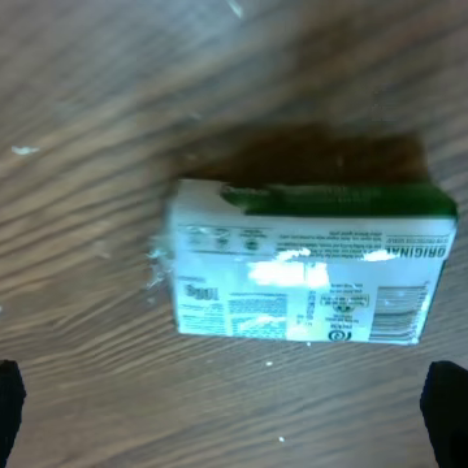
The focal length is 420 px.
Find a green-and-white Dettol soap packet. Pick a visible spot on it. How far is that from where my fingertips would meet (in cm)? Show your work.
Where the fingertips would meet: at (215, 387), depth ~ 9.5 cm
Green-and-white Dettol soap packet: at (311, 260), depth ~ 12.8 cm
Forward = object depth - fingertip depth = 12.8 - 9.5 = 3.3 cm
Right of the fingertips ~ 2.9 cm
Down from the fingertips ~ -2.6 cm
Total distance = sqrt(forward**2 + right**2 + down**2) = sqrt(3.3**2 + 2.9**2 + (-2.6)**2) = 5.1 cm
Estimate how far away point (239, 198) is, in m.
0.130
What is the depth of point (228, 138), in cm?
14.3
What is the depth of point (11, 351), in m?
0.214
